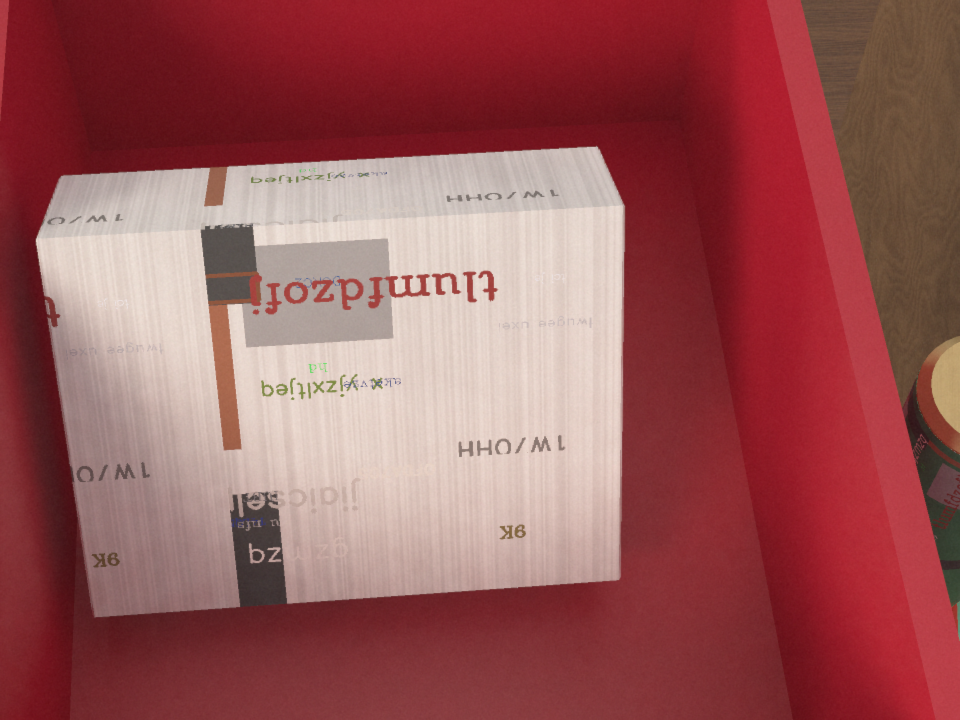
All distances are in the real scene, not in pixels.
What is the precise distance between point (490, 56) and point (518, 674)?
0.904ft

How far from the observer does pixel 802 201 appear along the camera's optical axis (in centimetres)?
60.5

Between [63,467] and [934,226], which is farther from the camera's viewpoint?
[934,226]

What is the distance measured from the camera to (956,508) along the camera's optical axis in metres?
0.612

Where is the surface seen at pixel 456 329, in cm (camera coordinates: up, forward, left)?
(1.1, 60.9, 0.8)

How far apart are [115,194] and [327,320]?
0.294 feet

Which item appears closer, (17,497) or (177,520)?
(17,497)

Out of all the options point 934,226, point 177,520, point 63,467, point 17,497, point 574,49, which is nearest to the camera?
point 17,497

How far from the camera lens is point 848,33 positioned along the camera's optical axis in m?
2.054

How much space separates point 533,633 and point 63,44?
0.319 metres

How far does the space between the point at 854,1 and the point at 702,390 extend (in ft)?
4.763

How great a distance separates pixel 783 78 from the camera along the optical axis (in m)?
0.620

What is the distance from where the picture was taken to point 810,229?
59.6 centimetres

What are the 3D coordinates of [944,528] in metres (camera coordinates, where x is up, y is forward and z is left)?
(-0.061, 0.626, -0.167)

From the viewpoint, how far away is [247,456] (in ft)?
2.047

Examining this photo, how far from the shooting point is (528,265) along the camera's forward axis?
1.970ft

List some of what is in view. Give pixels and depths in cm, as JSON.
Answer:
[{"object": "box", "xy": [340, 377], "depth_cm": 61.3}]

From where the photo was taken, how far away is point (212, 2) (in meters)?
0.729
